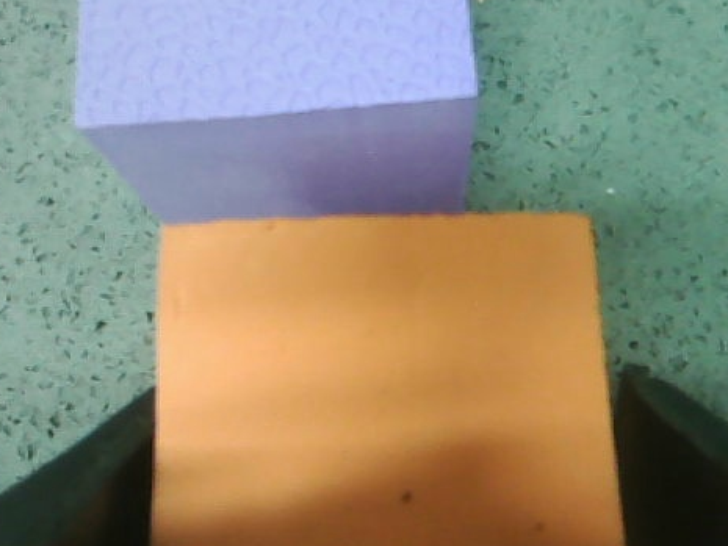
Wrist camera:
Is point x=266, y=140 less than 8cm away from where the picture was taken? No
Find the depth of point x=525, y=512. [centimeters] 8.9cm
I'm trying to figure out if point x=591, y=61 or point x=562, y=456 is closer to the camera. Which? Point x=562, y=456
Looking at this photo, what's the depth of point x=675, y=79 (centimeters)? 17.4cm
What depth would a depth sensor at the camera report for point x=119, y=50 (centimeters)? 11.8cm
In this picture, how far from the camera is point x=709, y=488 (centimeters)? 8.4cm
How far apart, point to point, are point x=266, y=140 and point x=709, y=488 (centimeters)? 7.8cm
